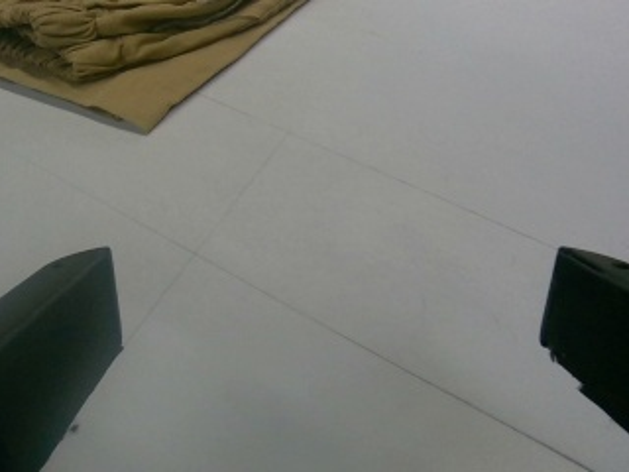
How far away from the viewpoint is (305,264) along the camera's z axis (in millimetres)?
209

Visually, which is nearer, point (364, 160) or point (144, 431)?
point (144, 431)

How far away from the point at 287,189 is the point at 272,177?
12 mm

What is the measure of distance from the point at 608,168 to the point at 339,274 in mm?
169

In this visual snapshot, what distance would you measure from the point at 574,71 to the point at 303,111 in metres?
0.18

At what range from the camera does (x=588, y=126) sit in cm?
26.5

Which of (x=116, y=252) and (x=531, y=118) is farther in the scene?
(x=531, y=118)

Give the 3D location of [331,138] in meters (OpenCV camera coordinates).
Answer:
(0.009, -0.057, 0.250)

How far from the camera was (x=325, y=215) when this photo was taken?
223 mm

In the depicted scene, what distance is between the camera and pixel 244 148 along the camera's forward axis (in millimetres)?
243

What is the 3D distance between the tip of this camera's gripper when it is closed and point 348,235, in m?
0.11

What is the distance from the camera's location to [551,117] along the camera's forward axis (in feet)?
0.88

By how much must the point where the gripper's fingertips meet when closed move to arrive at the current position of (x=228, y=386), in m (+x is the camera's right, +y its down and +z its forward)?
(-0.038, 0.057, 0.065)

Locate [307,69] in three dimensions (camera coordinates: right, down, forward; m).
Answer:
(-0.005, -0.108, 0.277)

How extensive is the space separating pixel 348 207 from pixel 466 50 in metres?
0.16

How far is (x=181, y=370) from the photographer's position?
18.0 centimetres

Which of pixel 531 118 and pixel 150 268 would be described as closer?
pixel 150 268

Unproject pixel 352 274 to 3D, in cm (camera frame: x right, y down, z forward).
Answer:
(1.8, 1.8, 20.7)

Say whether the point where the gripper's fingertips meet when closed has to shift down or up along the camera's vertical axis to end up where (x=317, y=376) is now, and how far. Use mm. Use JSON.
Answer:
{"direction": "down", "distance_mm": 54}

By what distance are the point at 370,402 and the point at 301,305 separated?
0.166 feet

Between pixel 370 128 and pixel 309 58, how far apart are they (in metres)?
0.07

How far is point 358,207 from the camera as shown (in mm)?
227

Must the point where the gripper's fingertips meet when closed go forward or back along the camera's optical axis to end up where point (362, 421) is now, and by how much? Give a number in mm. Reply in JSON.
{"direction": "forward", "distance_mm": 62}

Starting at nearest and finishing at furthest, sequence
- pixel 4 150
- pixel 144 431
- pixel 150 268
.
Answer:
pixel 144 431
pixel 150 268
pixel 4 150

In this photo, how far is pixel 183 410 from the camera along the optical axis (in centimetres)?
17.2

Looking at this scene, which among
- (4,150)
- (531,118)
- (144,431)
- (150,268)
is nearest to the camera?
(144,431)

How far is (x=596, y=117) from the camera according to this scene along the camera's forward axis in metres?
0.27
